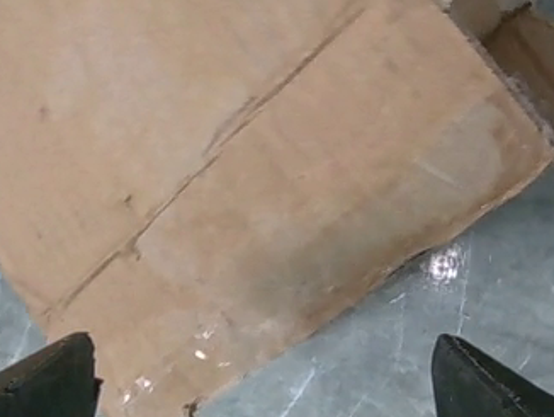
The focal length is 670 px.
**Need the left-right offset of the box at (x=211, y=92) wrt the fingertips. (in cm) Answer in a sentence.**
The TCP must translate sideways to align with the box, by 1.3 cm to the left.

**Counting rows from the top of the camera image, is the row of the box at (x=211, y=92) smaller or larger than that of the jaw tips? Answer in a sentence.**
The row number is smaller for the box at (x=211, y=92).

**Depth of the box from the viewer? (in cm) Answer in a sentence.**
From the lens, the box is about 16.1 cm away.

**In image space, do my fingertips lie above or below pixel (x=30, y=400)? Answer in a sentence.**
In the picture, the fingertips are above pixel (x=30, y=400).

